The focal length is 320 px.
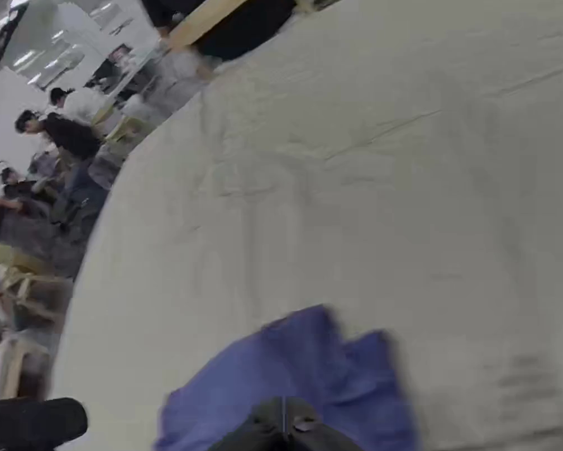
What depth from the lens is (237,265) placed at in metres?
0.41

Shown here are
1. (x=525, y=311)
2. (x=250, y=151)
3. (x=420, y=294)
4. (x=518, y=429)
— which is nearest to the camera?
(x=518, y=429)

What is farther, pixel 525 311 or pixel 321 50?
pixel 321 50

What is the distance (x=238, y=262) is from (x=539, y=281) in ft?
1.10

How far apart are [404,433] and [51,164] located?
440.4cm

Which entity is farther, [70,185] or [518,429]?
[70,185]

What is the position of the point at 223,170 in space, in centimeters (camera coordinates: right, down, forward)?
(-10.6, -10.2, 57.3)

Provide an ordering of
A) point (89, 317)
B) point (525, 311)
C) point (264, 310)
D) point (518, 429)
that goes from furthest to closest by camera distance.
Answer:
point (89, 317) > point (264, 310) > point (525, 311) > point (518, 429)

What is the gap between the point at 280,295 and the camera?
335mm

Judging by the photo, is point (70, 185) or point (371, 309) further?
point (70, 185)

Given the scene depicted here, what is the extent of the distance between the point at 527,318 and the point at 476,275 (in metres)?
0.06

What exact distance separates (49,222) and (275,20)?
3193 millimetres

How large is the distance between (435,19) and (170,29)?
3.388ft

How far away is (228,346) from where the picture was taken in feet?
1.12

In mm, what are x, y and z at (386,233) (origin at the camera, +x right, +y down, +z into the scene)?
(101, 7, 295)

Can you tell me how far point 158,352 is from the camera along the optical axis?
0.42m

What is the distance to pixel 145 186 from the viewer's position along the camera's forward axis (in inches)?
32.73

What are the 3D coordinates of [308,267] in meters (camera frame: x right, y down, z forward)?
(0.029, 0.045, 0.332)

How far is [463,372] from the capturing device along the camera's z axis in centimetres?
18.8

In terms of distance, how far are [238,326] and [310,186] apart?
192 millimetres

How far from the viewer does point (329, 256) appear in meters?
0.32

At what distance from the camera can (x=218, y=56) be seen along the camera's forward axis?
1236mm

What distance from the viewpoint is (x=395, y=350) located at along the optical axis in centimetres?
23.0
